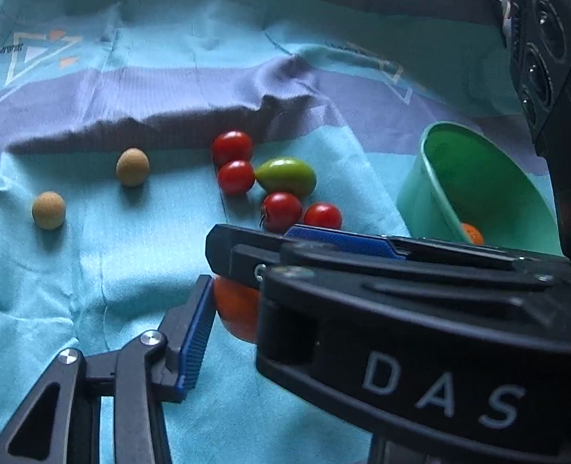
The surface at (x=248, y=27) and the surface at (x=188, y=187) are 33 cm apart.
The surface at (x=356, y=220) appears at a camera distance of 21 cm.
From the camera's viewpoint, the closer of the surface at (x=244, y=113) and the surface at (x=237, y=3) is the surface at (x=244, y=113).
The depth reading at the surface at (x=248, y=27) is 37 cm.
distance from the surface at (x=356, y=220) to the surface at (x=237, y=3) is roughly 42 cm
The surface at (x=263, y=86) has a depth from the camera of 25 cm.
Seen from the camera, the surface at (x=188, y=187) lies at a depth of 21 cm.
